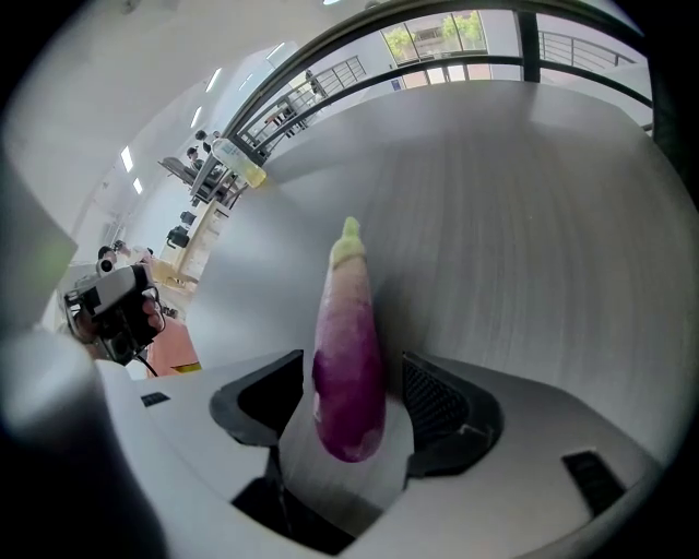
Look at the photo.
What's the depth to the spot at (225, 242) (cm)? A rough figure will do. 41
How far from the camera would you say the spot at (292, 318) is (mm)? 178
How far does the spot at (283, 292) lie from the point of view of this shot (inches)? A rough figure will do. 8
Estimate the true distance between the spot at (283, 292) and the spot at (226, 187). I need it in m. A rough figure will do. 2.71
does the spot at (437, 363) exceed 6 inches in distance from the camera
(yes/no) No
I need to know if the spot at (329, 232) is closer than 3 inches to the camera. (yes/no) No
